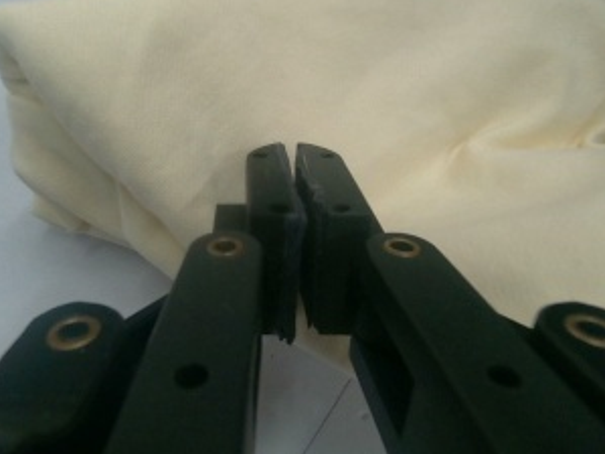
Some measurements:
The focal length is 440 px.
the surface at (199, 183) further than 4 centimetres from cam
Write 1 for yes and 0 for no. 1
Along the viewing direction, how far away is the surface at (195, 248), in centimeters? approx. 7.4 centimetres
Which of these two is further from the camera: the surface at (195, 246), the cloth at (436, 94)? the cloth at (436, 94)
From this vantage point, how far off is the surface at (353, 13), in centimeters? approx. 11.1 centimetres
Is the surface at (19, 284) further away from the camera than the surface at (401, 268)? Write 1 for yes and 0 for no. 1
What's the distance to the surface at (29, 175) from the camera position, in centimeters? approx. 10.9 centimetres
